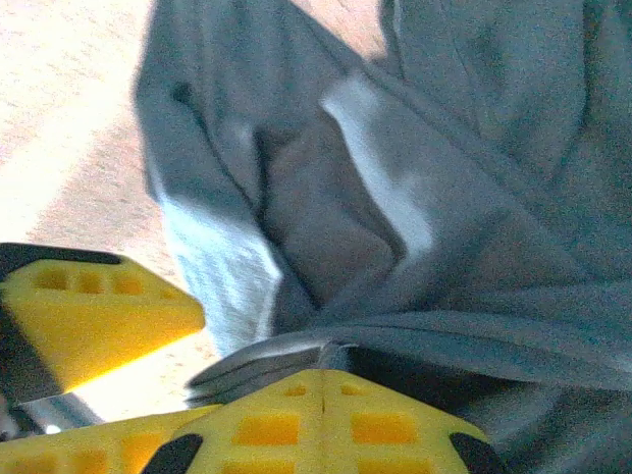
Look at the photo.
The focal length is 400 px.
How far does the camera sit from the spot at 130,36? 298mm.
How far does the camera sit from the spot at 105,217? 291mm.
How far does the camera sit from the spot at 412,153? 150mm.
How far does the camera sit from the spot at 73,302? 130mm.
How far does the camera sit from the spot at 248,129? 209mm.
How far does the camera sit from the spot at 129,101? 292mm.
